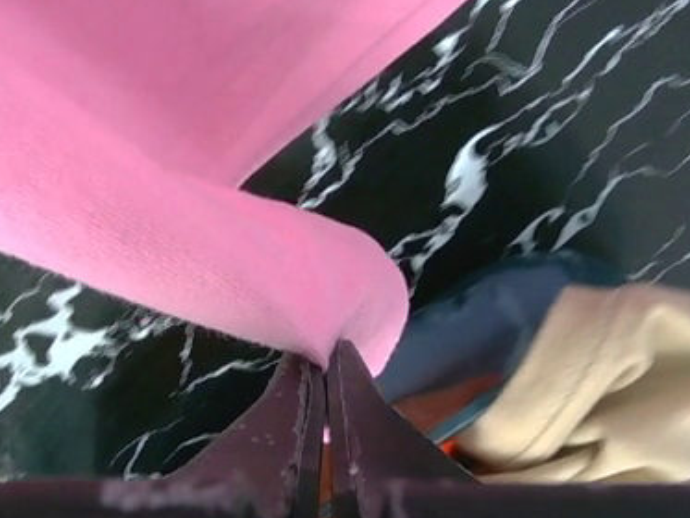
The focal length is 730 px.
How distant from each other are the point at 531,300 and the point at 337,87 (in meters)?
0.112

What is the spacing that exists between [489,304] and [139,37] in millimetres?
155

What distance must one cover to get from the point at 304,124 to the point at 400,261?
77 millimetres

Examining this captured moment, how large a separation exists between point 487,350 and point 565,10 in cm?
11.9

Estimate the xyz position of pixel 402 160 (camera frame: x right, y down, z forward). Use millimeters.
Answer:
(19, -33, 244)

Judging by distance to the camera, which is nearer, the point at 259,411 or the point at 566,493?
the point at 566,493

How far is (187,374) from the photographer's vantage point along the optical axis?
0.923ft

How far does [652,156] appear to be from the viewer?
28.2 centimetres

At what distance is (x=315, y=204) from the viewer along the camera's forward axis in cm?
24.4

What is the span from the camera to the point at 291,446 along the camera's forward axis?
88 mm

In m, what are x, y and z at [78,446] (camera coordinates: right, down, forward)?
(-0.108, 0.076, 0.290)

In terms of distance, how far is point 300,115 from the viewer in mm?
219

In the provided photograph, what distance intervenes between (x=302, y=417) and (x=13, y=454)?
228 millimetres

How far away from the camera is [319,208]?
0.807ft

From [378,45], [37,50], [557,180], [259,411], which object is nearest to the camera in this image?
[259,411]

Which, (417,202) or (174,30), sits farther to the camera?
(417,202)

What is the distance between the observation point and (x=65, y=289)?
0.235 metres

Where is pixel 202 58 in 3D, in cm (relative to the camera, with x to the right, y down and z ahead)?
(-3.9, -5.5, 19.6)

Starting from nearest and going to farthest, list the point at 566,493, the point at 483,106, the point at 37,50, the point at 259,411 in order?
the point at 566,493 < the point at 259,411 < the point at 37,50 < the point at 483,106

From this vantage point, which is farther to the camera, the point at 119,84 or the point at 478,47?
the point at 478,47

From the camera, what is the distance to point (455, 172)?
0.837 feet

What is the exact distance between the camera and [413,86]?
22.5cm
